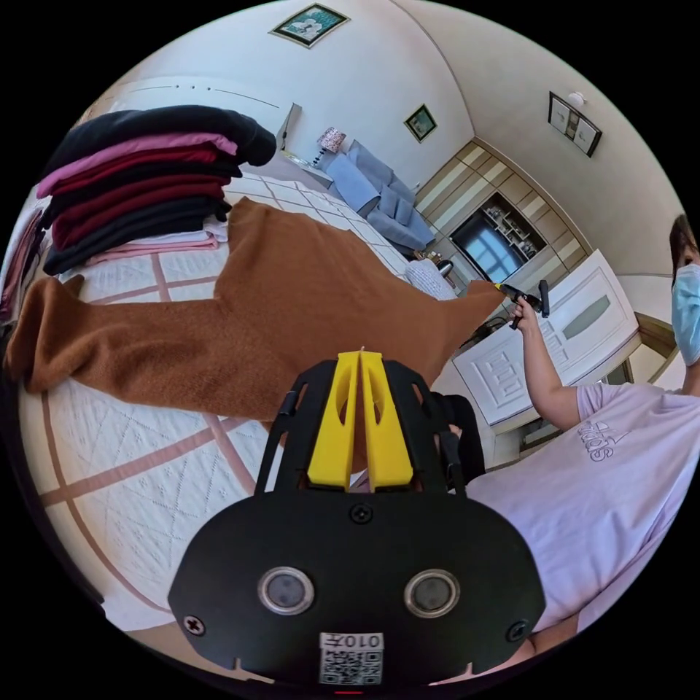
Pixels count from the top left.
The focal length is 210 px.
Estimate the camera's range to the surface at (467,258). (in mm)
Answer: around 3454 mm
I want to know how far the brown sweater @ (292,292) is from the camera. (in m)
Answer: around 0.347 m
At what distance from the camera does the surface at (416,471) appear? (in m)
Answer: around 0.063 m
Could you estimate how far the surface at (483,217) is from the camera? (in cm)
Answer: around 306.7 cm
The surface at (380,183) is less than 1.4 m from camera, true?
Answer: nope
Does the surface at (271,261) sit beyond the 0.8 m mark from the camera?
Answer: nope
